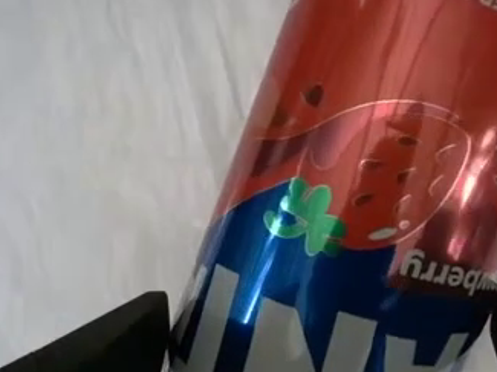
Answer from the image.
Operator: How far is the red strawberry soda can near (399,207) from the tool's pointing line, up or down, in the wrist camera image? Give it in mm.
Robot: up: 31 mm
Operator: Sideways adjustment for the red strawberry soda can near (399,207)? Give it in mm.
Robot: right: 10 mm
